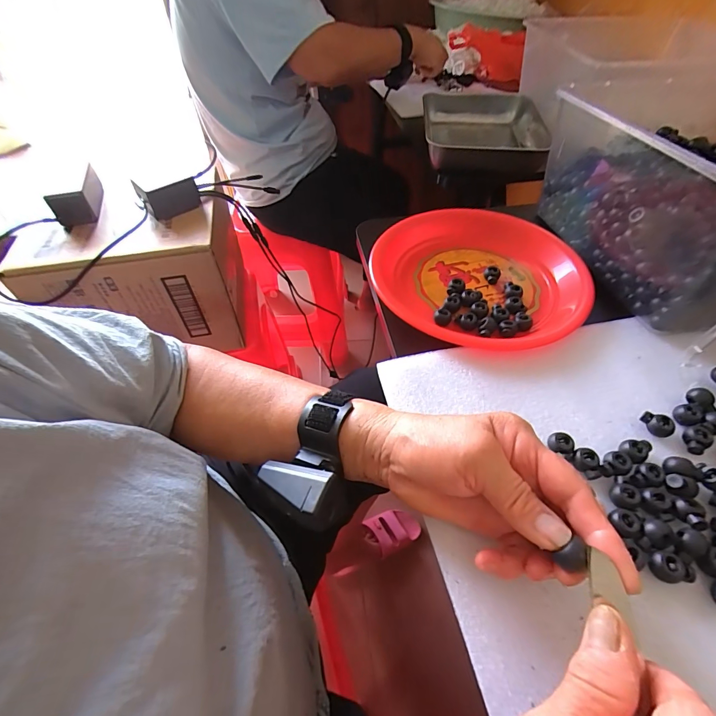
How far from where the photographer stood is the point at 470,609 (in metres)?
0.22

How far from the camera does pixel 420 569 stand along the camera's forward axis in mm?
881

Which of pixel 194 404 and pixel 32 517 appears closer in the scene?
pixel 32 517

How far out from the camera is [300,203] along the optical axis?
875 mm

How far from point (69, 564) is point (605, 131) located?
62.8 centimetres

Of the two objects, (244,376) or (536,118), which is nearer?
(244,376)

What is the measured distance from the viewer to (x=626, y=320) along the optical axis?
37.6 cm

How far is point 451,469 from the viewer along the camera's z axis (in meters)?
0.21

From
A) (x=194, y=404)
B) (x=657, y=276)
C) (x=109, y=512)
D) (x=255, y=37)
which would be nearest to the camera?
(x=109, y=512)

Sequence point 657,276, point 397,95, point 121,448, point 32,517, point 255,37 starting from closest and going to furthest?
point 32,517, point 121,448, point 657,276, point 255,37, point 397,95

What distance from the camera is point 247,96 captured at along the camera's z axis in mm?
727

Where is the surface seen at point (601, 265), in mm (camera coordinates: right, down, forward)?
(270, -103, 416)

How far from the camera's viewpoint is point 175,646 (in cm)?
18.7

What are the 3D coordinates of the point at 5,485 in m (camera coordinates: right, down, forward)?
(-0.150, 0.054, 0.160)

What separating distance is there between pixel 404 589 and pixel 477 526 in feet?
2.46

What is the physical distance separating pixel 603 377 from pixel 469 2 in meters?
1.20

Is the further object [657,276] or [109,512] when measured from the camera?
[657,276]

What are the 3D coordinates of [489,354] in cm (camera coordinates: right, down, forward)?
(12.0, -0.3, 34.2)

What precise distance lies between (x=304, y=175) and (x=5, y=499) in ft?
2.72

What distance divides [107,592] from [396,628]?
2.712ft

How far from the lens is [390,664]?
781 mm

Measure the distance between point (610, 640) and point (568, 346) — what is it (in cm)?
24.4

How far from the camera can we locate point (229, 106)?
0.78 metres
